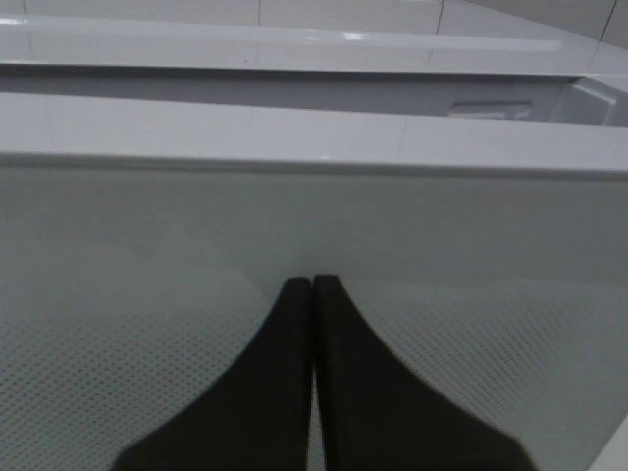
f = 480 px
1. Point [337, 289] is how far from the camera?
Around 10.8cm.
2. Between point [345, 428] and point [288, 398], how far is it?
Best guess: 1.1cm.
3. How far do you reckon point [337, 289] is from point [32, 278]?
Looks like 7.0cm.
